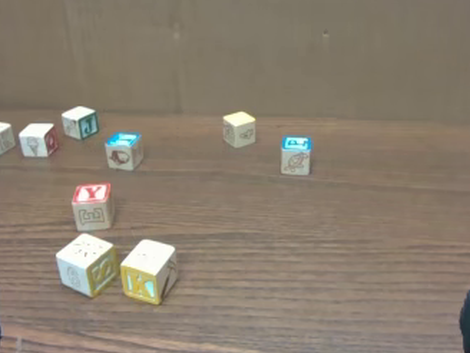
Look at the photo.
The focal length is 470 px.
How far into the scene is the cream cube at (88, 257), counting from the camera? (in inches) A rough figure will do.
13
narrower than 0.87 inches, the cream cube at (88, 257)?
no
